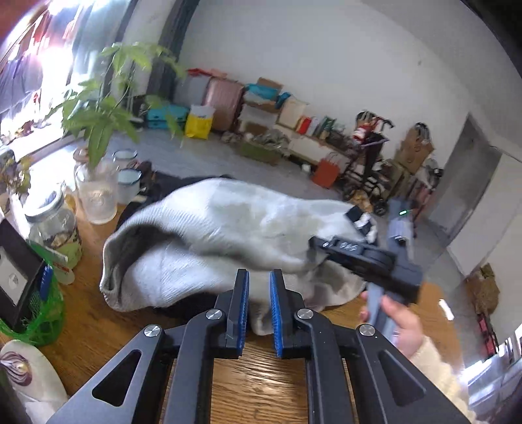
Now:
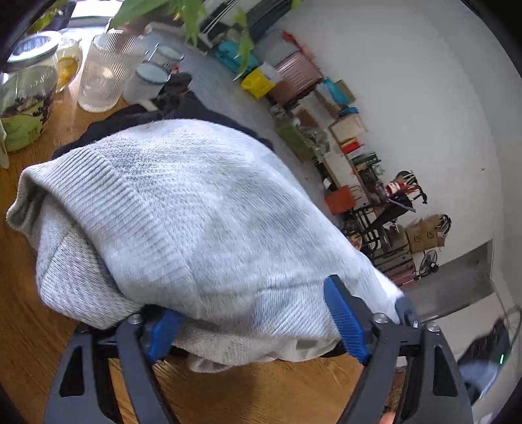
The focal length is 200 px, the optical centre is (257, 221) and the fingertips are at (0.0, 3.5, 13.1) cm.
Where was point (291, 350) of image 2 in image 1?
[330, 294]
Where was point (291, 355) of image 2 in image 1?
[334, 298]
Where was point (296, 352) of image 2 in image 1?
[336, 294]
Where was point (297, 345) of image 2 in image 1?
[333, 289]
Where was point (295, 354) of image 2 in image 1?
[337, 296]
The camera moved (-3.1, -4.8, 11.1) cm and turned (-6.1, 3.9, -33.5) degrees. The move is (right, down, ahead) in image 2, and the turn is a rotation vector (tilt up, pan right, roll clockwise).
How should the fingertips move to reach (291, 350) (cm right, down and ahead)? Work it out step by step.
Match in image 1: (330, 294)
Lens distortion: too large to triangulate
Depth by eye ~ 25.1 cm
Right of the camera ~ 5.0 cm
Down from the camera ~ 19.2 cm
Offset = (right, down, depth) - fingertips = (5.0, 19.2, 25.1) - (0.0, 3.5, 13.1) = (5.0, 15.7, 12.0) cm
Between the fingers? no
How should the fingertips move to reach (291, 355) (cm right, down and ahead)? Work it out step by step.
Match in image 1: (334, 298)
Lens distortion: too large to triangulate
Depth by eye ~ 25.3 cm
Right of the camera ~ 5.1 cm
Down from the camera ~ 20.4 cm
Offset = (right, down, depth) - fingertips = (5.1, 20.4, 25.3) - (0.0, 3.5, 13.1) = (5.1, 16.9, 12.2) cm
Between the fingers? no
